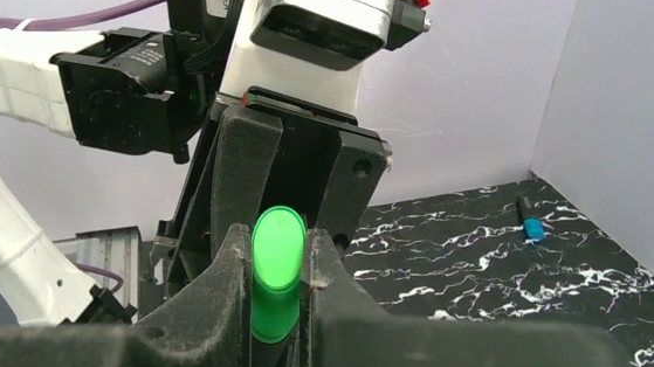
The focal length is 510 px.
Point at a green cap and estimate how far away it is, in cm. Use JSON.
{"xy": [279, 229], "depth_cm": 12.9}
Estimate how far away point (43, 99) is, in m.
0.30
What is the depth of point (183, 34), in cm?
26.2
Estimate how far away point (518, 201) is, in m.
0.84
